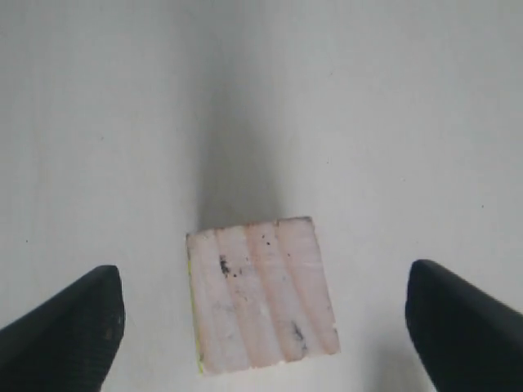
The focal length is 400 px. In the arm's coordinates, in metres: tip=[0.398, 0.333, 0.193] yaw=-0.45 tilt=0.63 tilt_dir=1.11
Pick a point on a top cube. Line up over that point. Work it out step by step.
Top cube: pixel (262, 293)
Going straight down, the gripper lands at: (262, 293)
Offset right in the image ≈ 0.001 m
Offset up in the image ≈ 0.000 m
Image right, in the arm's axes = (cos(yaw), sin(yaw)) = (cos(-0.45), sin(-0.45)) = (0.900, -0.435)
Image up, in the arm's axes = (-sin(yaw), cos(yaw)) = (0.435, 0.900)
Move = offset right × image right + offset up × image up = 0.001 × (0.900, -0.435) + 0.000 × (0.435, 0.900) = (0.001, 0.000) m
Goal = tip + move = (0.398, 0.333) + (0.001, 0.000) = (0.399, 0.333) m
Length of the move = √(0.001² + 0.000²) = 0.001 m
Already lined up (within 0.02 m)? 0.001 < 0.02, so yes
